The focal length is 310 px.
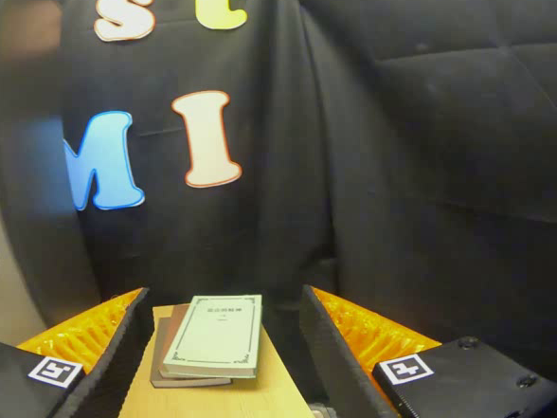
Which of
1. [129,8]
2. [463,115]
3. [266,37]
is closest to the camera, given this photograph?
[463,115]

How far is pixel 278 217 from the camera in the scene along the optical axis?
967 millimetres

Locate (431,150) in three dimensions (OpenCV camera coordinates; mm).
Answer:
(350, -134, 611)

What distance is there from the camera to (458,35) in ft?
1.55

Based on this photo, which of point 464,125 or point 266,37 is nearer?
point 464,125

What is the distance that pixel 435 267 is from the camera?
63.6 centimetres

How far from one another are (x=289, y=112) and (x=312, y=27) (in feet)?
1.10

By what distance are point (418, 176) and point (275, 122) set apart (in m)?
0.47

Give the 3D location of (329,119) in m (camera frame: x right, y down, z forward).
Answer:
(0.151, -0.280, 0.819)

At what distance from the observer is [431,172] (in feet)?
2.04

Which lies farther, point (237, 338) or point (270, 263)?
point (270, 263)

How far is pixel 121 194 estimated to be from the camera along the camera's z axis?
751 millimetres

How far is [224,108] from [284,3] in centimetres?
50.4

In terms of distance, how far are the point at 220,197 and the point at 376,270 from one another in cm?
51.1

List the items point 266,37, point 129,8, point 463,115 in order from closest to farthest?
point 463,115 → point 129,8 → point 266,37

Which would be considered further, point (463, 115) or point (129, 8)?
point (129, 8)

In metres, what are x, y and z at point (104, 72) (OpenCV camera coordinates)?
(-0.487, -0.435, 0.673)

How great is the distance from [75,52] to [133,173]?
0.46 m

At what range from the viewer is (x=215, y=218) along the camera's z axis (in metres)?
0.90

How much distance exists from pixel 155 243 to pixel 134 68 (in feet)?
1.96

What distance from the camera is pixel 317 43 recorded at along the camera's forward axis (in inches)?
31.66

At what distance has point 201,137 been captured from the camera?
83.8 centimetres

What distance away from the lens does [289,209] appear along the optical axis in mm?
955
